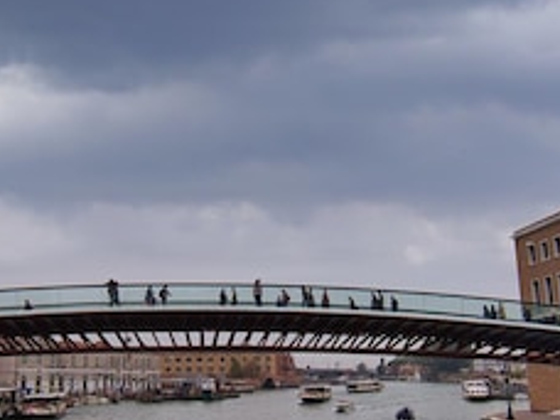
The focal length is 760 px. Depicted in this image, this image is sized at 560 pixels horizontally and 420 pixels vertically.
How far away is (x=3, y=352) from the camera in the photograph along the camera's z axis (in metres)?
32.4

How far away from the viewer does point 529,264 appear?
5983 cm

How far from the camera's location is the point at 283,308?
1191 inches

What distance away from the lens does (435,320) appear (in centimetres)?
3195

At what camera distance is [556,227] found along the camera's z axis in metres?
55.5
